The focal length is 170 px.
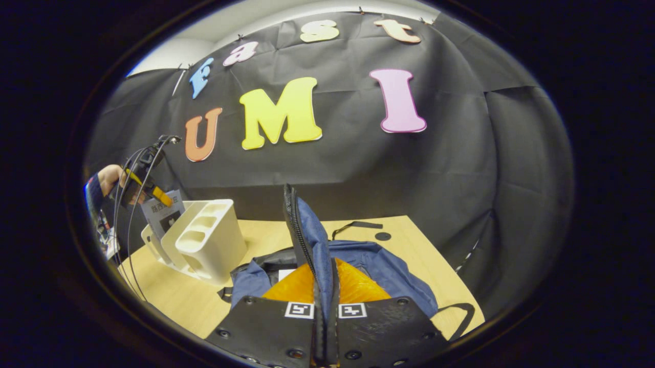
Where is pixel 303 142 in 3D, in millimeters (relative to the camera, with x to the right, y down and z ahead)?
(-75, -235, 586)

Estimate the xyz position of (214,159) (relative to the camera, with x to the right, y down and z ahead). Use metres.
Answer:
(-0.534, -0.220, 0.673)

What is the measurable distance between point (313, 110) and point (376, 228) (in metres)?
0.543

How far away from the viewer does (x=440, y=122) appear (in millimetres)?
444

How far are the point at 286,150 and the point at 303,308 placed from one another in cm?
62.0

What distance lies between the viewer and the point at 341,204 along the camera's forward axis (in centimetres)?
64.0

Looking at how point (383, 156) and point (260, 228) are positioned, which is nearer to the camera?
point (383, 156)

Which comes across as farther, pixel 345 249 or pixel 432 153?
pixel 432 153

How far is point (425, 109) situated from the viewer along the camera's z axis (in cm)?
43.6

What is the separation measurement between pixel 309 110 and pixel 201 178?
66.4cm

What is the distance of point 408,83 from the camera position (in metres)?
0.412

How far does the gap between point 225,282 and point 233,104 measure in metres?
0.819

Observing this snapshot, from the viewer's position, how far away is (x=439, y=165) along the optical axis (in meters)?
0.506

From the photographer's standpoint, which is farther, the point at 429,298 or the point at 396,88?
the point at 396,88

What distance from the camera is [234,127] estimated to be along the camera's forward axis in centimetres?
62.0

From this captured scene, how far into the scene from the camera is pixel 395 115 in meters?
0.469

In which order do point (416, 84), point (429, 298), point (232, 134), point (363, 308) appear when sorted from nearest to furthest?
point (363, 308) → point (429, 298) → point (416, 84) → point (232, 134)

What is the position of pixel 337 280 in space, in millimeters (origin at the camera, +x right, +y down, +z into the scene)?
(10, 64, 104)

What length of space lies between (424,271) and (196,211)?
67.6 centimetres

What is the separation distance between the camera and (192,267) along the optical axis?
0.929 feet

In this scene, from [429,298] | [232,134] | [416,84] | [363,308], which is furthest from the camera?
[232,134]

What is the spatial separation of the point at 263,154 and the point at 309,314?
67.2 cm

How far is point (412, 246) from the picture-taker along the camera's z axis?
44.4 cm
